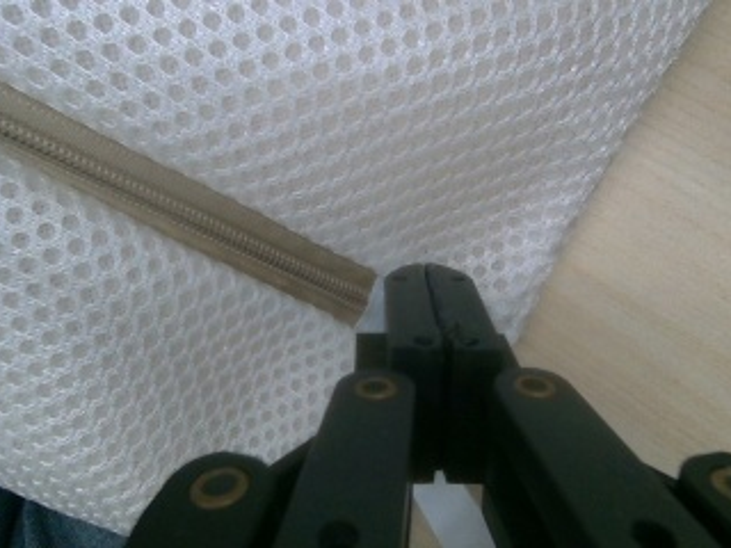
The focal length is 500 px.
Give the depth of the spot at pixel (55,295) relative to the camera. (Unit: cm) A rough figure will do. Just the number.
11
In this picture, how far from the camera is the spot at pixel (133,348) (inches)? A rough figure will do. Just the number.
4
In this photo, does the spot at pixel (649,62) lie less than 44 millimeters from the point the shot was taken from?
no
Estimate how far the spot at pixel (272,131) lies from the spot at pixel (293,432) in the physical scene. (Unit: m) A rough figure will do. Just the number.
0.06
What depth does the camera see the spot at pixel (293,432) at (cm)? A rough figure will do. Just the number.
11
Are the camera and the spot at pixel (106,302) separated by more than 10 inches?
no
